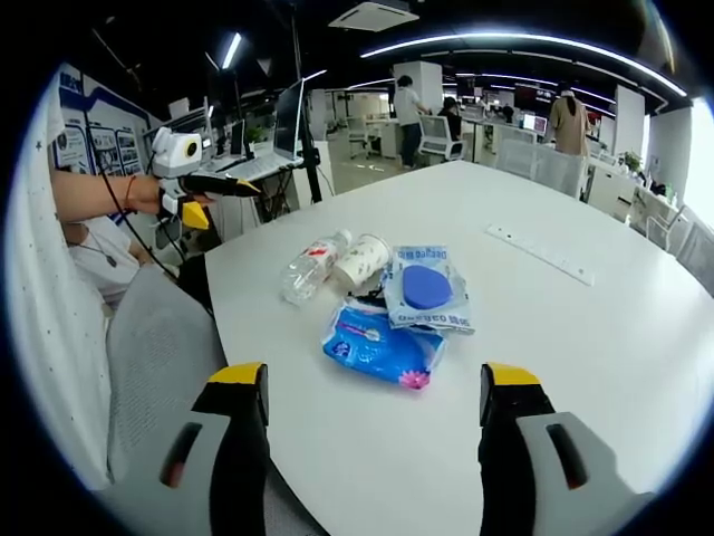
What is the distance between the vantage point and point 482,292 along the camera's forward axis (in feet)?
1.169

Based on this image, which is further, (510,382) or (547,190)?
(547,190)

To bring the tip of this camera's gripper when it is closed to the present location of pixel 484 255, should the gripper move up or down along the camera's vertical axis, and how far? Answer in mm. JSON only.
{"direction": "up", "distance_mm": 65}

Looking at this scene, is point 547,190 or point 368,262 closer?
point 368,262

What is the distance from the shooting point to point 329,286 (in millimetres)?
399

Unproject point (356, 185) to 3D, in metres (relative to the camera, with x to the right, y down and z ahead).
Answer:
(-0.170, -1.002, 3.079)

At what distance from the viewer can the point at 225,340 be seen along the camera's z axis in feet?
1.017

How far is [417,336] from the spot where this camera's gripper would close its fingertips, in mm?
152

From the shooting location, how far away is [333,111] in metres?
4.900

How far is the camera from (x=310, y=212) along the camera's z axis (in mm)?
654

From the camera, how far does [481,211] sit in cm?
59.0

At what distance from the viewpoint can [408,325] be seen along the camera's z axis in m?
0.250

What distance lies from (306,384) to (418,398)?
5.36 inches

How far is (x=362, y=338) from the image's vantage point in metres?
0.266

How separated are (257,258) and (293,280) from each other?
187mm

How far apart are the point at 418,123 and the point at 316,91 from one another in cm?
335.8

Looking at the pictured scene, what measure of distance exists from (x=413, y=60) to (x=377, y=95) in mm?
1399

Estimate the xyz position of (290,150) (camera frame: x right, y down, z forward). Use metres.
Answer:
(-0.227, -0.318, 0.603)

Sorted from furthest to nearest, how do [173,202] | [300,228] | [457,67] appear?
[457,67] > [300,228] > [173,202]

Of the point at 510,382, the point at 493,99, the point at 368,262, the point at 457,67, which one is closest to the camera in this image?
the point at 510,382

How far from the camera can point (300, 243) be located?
52.1 centimetres

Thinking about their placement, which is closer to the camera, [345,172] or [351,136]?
[345,172]

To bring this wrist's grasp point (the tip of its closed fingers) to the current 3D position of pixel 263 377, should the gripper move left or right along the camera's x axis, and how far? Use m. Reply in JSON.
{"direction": "left", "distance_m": 0.061}

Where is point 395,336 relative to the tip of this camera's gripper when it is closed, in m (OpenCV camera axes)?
(0.020, 0.036, 0.143)

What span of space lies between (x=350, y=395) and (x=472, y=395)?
0.143m

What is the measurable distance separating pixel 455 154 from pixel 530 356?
2978 millimetres

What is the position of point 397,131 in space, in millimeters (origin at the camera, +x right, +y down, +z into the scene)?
(498, -2240, 3646)
